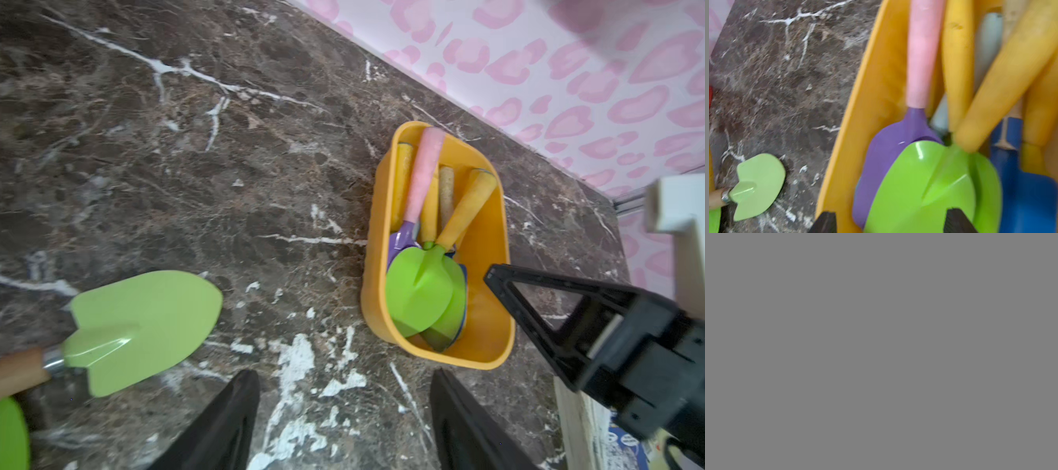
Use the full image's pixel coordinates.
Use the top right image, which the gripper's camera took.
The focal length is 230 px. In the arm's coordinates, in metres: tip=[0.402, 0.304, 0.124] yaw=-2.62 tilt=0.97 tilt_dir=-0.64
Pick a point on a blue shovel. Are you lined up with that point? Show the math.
Blue shovel: at (1024, 201)
Where the gripper would land if lowered vertically: (942, 214)
Error right in the image ≈ 0.051 m
Error up in the image ≈ 0.008 m
Image right, in the arm's axes = (cos(yaw), sin(yaw)) = (cos(-2.62), sin(-2.62)) = (-0.867, -0.498)
Image up, in the arm's axes = (-sin(yaw), cos(yaw)) = (0.498, -0.867)
Move = error right × image right + error up × image up = 0.051 × (-0.867, -0.498) + 0.008 × (0.498, -0.867) = (-0.040, -0.032) m
Target = tip + move = (0.402, 0.304) + (-0.040, -0.032) = (0.362, 0.272) m
Distance to move = √((-0.040)² + (-0.032)²) = 0.051 m
Lined up (within 0.02 m)? 0.051 ≥ 0.02, so no
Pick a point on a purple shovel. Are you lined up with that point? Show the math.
Purple shovel: at (890, 144)
Where the gripper would land if lowered vertically: (942, 214)
Error right in the image ≈ -0.041 m
Error up in the image ≈ 0.048 m
Image right, in the arm's axes = (cos(yaw), sin(yaw)) = (cos(-2.62), sin(-2.62)) = (-0.867, -0.498)
Image up, in the arm's axes = (-sin(yaw), cos(yaw)) = (0.498, -0.867)
Move = error right × image right + error up × image up = -0.041 × (-0.867, -0.498) + 0.048 × (0.498, -0.867) = (0.059, -0.021) m
Target = tip + move = (0.402, 0.304) + (0.059, -0.021) = (0.461, 0.283) m
Distance to move = √(0.059² + (-0.021)²) = 0.063 m
Lined up (within 0.02 m)? 0.063 ≥ 0.02, so no
